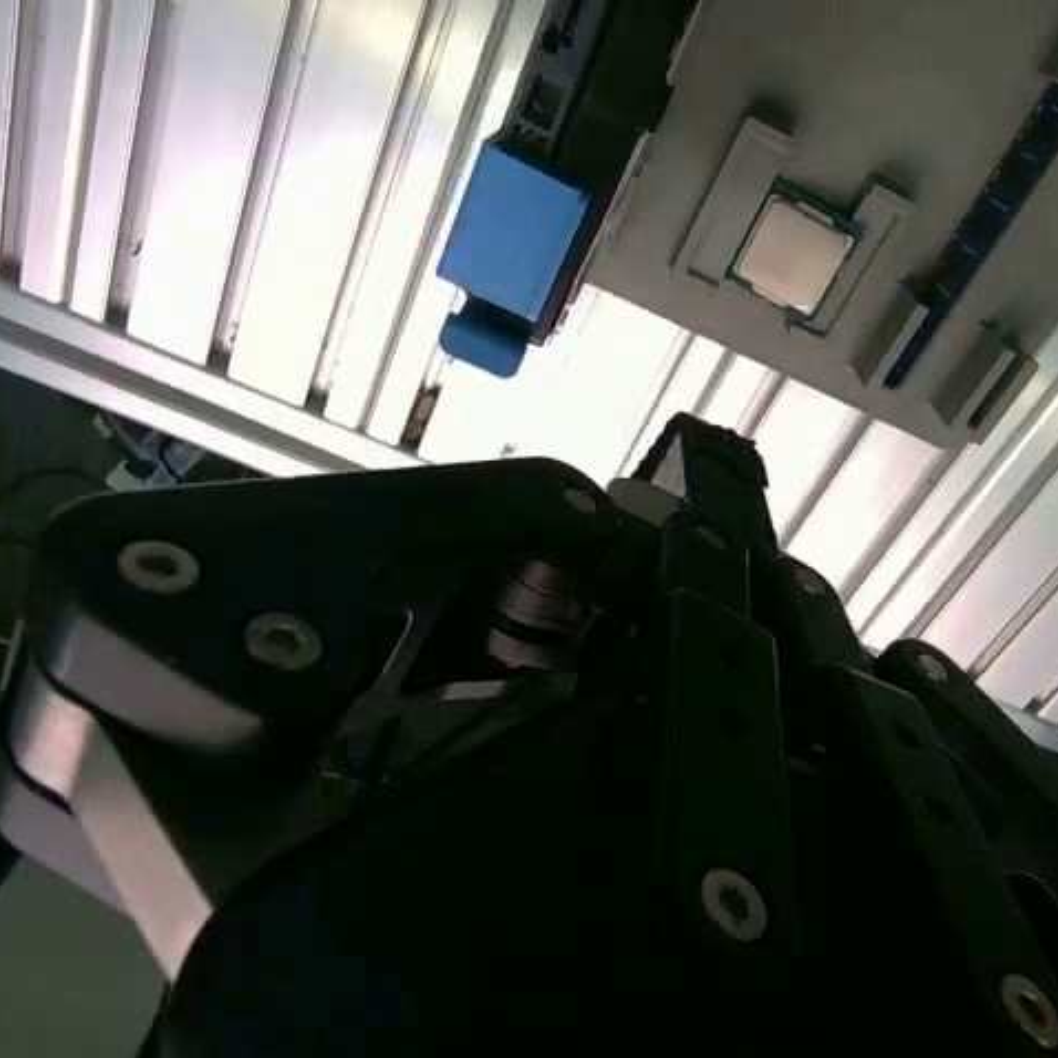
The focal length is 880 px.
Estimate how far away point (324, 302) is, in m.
0.33
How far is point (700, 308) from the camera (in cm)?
32.0
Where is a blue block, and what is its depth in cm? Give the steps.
Position in the image: (519, 220)
Edges: (482, 296), (537, 171)
Span in pixels = √((537 − 482)² + (296 − 171)²) = 137 px
True span ≈ 2.5 cm
Depth = focal length × true span / span in pixels = 880 × 2.5 / 137 = 16.1 cm
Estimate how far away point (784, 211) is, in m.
0.29
